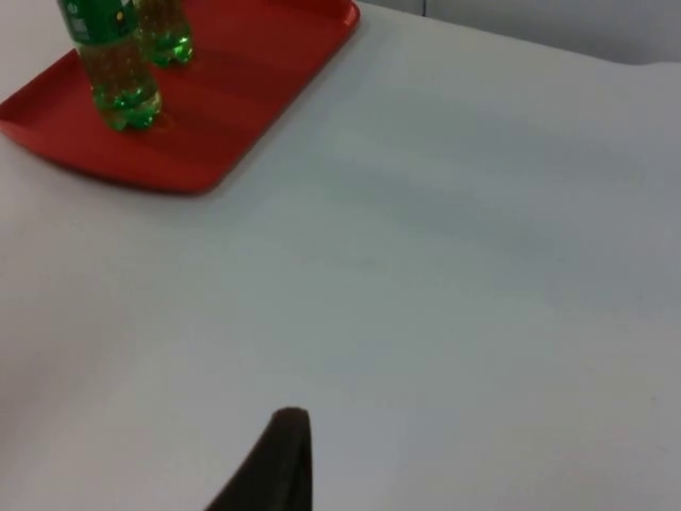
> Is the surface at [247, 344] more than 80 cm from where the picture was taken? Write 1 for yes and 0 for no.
0
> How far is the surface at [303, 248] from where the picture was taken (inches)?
The camera is 20.8 in from the surface at [303, 248].
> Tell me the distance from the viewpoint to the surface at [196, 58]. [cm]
The depth is 71.4 cm.
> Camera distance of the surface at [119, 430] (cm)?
About 42.6 cm.
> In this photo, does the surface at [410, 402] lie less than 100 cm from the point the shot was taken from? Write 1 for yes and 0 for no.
1
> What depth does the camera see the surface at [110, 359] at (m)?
It's 0.463 m away.
